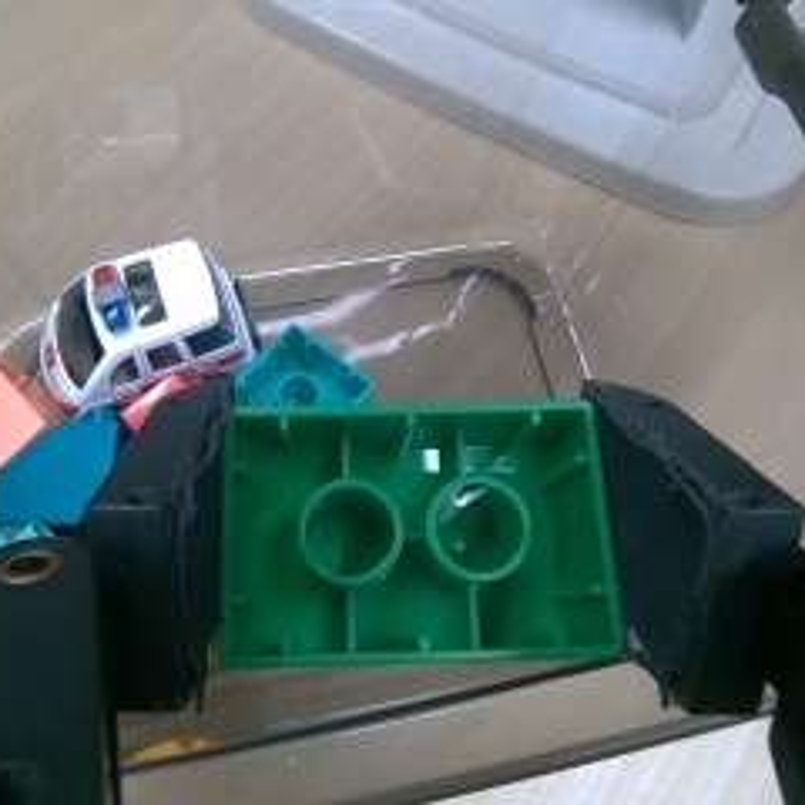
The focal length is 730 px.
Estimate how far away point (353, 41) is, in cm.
28.3
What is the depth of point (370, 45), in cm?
28.1
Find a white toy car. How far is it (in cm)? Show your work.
Pixel: (149, 320)
Endpoints: (38, 359), (238, 292)
Size in pixels = √((238 − 38)² + (359 − 292)²) = 211 px
Real size ≈ 6.3 cm
Distance from the camera = focal length × real size / size in pixels = 730 × 6.3 / 211 = 21.8 cm
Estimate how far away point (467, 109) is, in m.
0.276
